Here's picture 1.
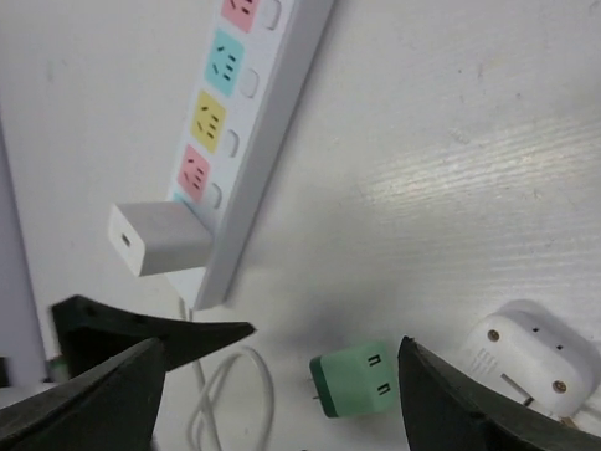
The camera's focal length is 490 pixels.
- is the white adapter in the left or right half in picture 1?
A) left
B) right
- B
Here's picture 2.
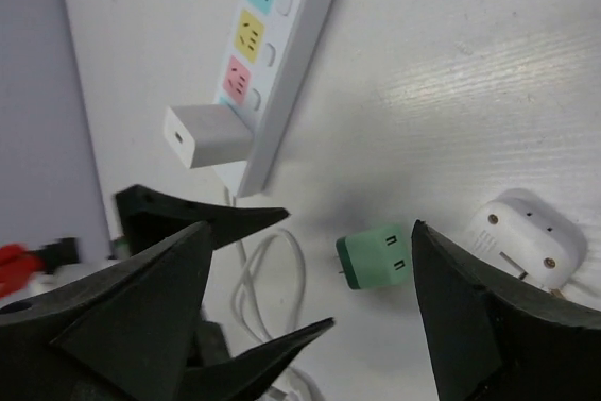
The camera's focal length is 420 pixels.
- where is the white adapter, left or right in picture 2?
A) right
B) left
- A
